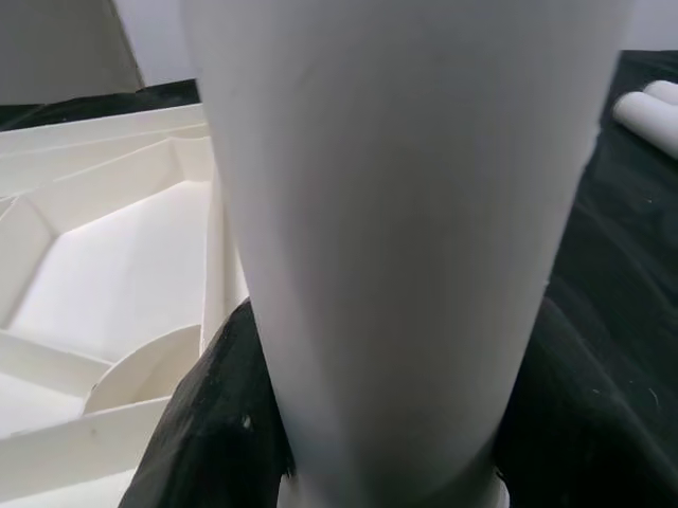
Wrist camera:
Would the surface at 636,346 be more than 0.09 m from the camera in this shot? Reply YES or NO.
YES
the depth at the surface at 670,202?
That's 0.275 m.
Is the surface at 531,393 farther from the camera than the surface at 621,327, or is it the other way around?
It's the surface at 621,327.
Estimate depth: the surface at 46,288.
About 0.248 m.
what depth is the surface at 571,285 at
0.218 m.
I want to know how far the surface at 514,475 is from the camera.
I'd say 0.061 m.
